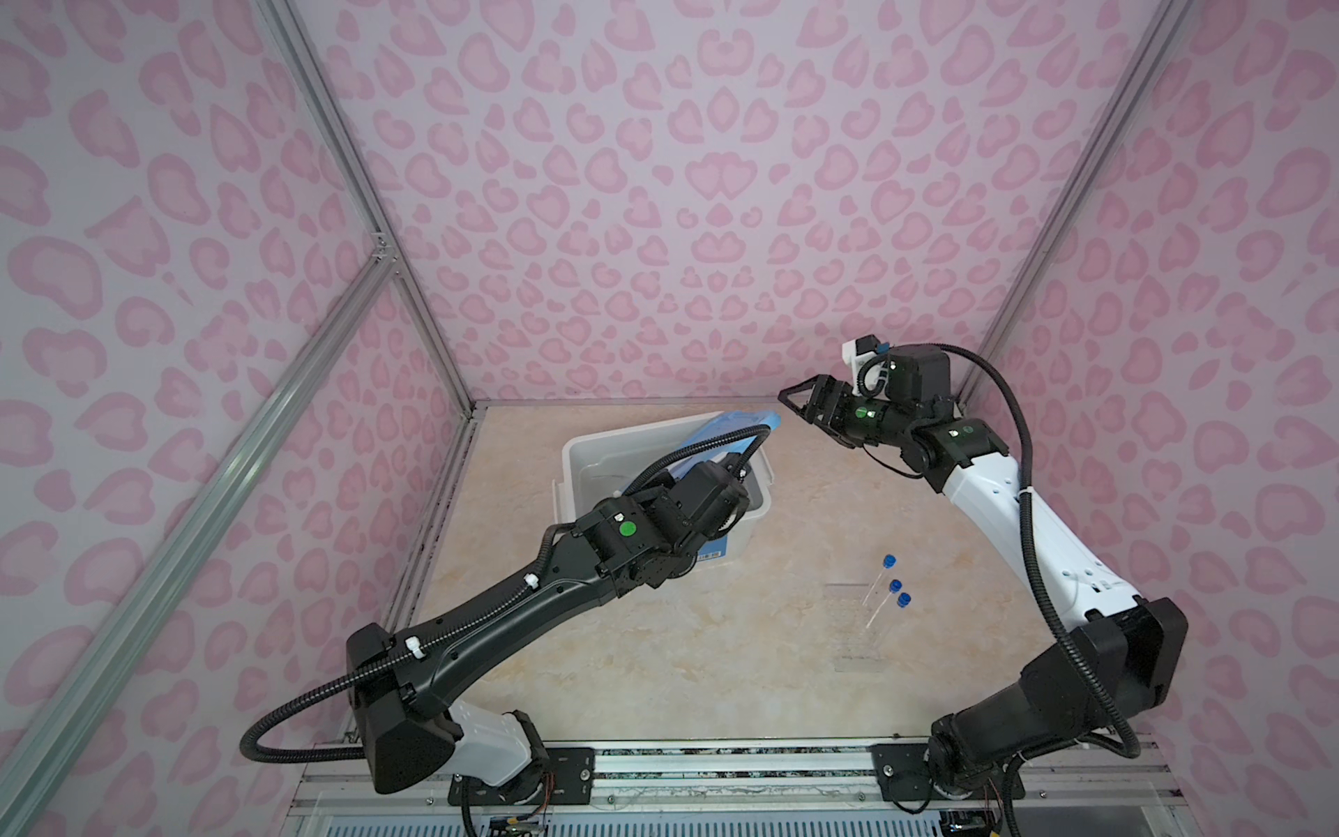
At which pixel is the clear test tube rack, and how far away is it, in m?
(869, 653), 0.858 m
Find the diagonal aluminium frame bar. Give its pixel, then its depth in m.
(310, 363), 0.737 m
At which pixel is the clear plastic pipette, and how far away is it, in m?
(665, 600), 0.923 m
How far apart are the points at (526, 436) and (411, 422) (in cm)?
23.4
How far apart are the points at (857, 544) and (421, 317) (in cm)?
97.0
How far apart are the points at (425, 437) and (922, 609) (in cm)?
103.4
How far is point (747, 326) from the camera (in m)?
1.12
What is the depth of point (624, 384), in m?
1.24
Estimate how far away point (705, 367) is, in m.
1.20
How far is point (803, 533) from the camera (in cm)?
101.4
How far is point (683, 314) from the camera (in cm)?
109.0
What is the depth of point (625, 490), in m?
0.55
